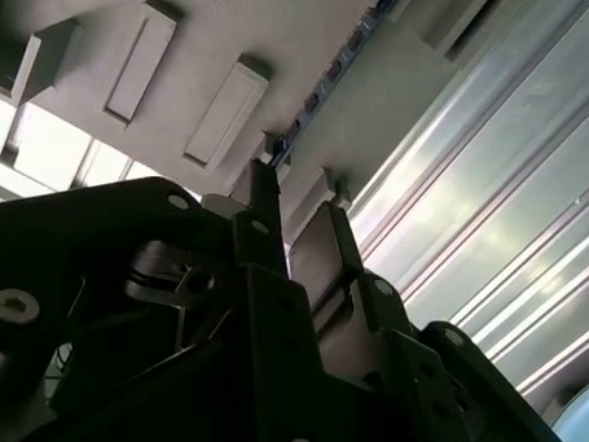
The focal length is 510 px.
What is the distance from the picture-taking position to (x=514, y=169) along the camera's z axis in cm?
27.9

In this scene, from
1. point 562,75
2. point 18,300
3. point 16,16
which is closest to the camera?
point 18,300

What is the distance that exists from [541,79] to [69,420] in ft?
0.858

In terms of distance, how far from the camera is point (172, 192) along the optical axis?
0.113 m

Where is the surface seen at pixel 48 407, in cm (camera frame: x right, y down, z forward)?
(-3.4, 2.6, 6.8)

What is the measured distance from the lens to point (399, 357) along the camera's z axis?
95mm

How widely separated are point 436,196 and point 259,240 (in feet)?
0.635

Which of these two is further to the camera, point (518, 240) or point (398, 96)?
point (518, 240)

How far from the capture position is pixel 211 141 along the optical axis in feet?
0.820

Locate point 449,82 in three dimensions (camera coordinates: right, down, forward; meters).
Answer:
(0.074, -0.066, 0.255)

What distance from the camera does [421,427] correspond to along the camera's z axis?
0.079 meters

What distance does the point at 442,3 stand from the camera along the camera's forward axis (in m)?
0.232

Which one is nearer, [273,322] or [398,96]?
[273,322]

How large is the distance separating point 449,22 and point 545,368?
0.244 metres

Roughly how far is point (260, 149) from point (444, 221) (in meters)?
0.114

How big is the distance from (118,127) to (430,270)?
19.4cm

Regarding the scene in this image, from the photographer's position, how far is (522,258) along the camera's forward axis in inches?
12.08

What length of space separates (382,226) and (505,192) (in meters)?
0.067

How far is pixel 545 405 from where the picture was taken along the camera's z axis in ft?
1.192

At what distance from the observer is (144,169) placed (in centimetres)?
27.4

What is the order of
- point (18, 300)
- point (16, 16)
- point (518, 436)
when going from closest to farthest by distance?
1. point (18, 300)
2. point (518, 436)
3. point (16, 16)

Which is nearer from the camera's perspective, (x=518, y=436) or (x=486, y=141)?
(x=518, y=436)

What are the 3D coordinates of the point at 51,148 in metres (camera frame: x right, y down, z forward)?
(-0.131, -0.039, 0.267)
